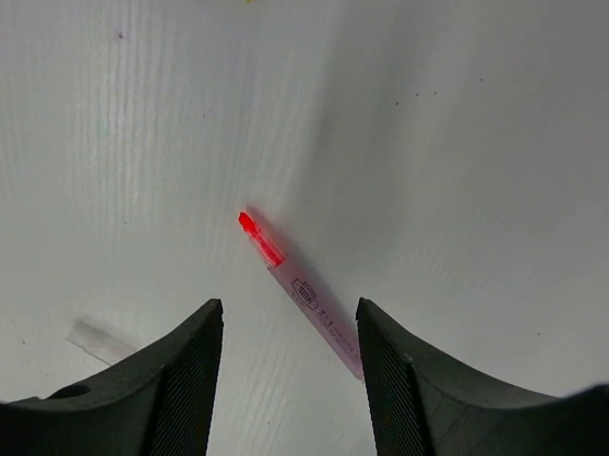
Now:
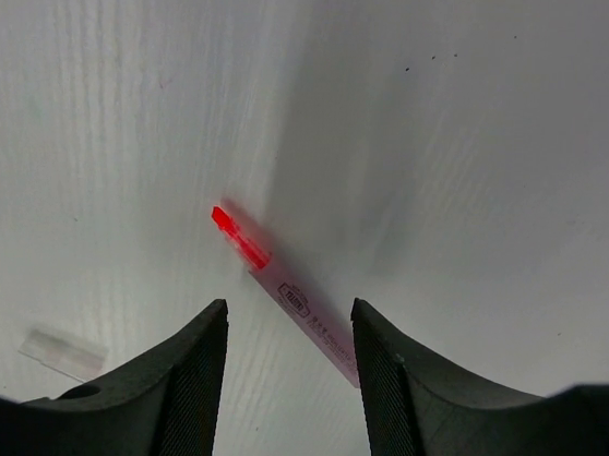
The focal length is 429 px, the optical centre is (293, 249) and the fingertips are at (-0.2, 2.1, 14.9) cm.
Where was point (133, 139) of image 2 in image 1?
[178, 156]
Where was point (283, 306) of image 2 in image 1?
[295, 299]
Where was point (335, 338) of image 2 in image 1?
[340, 330]
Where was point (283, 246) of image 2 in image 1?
[296, 246]
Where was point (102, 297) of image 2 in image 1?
[140, 291]
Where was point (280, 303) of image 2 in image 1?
[293, 296]
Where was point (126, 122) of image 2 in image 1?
[173, 143]
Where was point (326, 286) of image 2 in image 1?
[332, 282]
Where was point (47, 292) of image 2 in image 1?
[94, 286]
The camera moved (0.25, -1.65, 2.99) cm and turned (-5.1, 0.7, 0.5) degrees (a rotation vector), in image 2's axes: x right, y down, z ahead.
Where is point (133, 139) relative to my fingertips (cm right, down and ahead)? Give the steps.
In image 1: (178, 156)
Lens distortion: small
Corrected for the turn = (178, 156) rotated by (5.1, -0.7, -0.5) degrees = (169, 116)
Shift in x = 169 - 133 = 36 px
Pixels from centre = 169 - 293 = -124 px
Depth = (focal length * move right - pixels from centre * move ahead) / shift = (429 * 0.25 - (-124) * 2.99) / 36 = (107.25 - (-370.76)) / 36 = 478.01 / 36 = 13.3 cm
Right of the camera = (x - centre x) * depth / focal length = (133 - 293) * 13.3 / 429 = -5.0 cm
Down from the camera = (y - centre y) * depth / focal length = (139 - 249) * 13.3 / 429 = -3.4 cm
From the fingertips = (right, down, depth) - fingertips = (-5.0, -3.4, 13.3) - (-0.2, 2.1, 14.9) = (-4.8, -5.5, -1.6) cm
Is that point where the fingertips would close? no
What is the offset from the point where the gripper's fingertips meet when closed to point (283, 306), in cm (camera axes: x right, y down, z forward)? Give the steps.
In image 1: (295, 299)
Lens distortion: small
Corrected for the turn = (295, 299) rotated by (5.1, -0.7, -0.5) degrees = (290, 261)
Shift in y = 261 - 306 = -45 px
Pixels from centre = 261 - 249 = 12 px
Depth = (focal length * move down - pixels from centre * move ahead) / shift = (429 * (-1.65) - 12 * 2.99) / (-45) = (-707.85 - 35.88) / (-45) = -743.73 / (-45) = 16.5 cm
Right of the camera = (x - centre x) * depth / focal length = (283 - 293) * 16.5 / 429 = -0.4 cm
Down from the camera = (y - centre y) * depth / focal length = (306 - 249) * 16.5 / 429 = 2.2 cm
From the fingertips = (right, down, depth) - fingertips = (-0.4, 2.2, 16.5) - (-0.2, 2.1, 14.9) = (-0.2, 0.1, 1.6) cm
Is that point where the fingertips would close? maybe
